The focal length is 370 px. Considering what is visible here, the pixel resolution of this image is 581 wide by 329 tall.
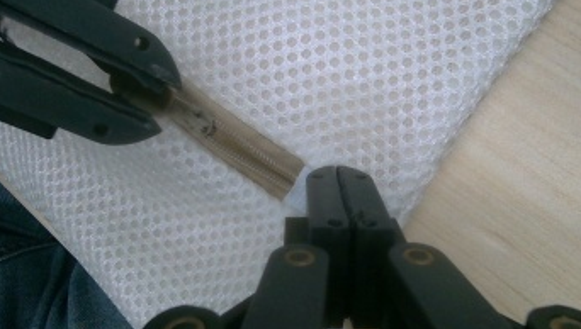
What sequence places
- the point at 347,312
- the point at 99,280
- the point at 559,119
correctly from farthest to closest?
the point at 99,280 > the point at 559,119 > the point at 347,312

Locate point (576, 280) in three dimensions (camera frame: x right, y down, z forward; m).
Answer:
(0.080, 0.032, 0.099)

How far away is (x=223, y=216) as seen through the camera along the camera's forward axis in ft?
0.398

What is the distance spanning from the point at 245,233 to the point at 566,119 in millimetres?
100

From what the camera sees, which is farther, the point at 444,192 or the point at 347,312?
the point at 444,192

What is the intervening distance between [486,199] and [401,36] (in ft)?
0.182

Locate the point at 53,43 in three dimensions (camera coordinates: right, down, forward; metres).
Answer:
(-0.089, -0.046, 0.142)

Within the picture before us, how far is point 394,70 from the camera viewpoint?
113mm

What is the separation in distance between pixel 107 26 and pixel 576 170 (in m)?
0.141

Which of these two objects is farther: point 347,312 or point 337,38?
point 337,38

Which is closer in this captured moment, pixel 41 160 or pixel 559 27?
pixel 559 27

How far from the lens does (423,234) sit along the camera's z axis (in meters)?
0.109

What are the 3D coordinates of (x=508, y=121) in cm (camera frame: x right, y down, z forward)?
(6.4, -1.3, 10.6)

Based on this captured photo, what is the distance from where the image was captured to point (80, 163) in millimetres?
133

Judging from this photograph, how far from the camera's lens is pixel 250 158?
0.119 meters

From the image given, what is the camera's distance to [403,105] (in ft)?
0.365

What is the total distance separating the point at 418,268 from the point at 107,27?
0.106 m

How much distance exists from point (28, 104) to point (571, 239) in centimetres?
15.6

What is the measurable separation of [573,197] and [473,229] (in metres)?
0.028

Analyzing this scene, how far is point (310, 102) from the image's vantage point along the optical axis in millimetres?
118

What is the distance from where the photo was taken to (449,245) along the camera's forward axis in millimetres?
108

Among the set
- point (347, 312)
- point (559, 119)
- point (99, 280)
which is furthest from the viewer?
point (99, 280)

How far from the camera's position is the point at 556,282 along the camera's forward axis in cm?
10.0
